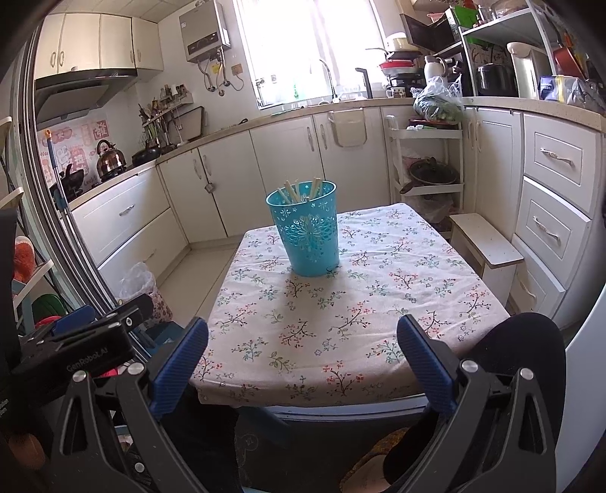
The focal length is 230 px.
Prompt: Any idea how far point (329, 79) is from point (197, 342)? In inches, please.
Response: My estimate is 73.0 inches.

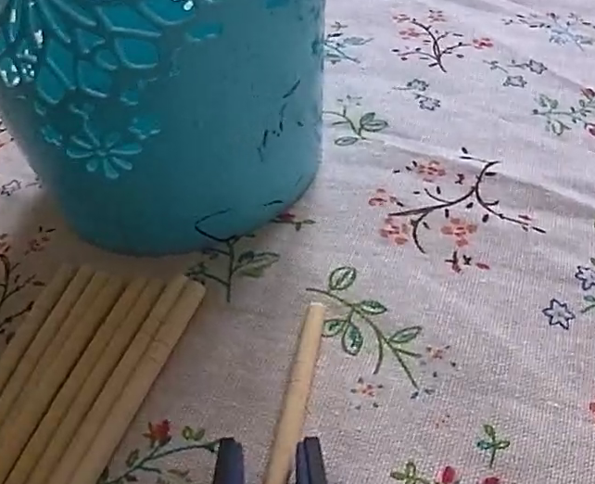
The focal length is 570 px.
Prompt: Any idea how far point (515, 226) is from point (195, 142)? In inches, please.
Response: My estimate is 4.0 inches.

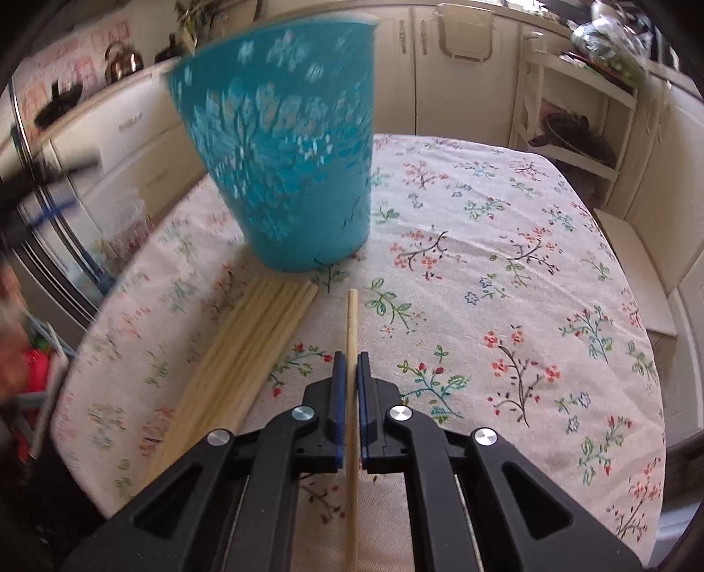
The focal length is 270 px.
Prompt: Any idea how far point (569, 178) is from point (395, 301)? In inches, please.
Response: My estimate is 35.3 inches.

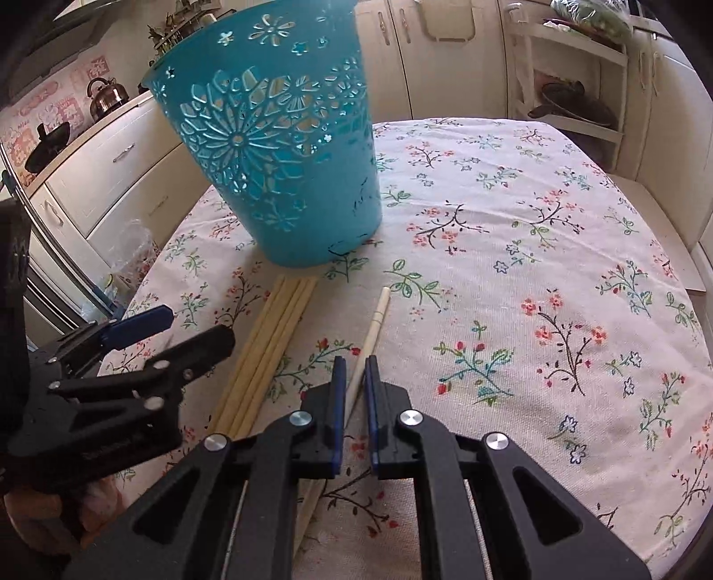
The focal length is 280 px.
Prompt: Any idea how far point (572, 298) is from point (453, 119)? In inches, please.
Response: My estimate is 11.8 inches.

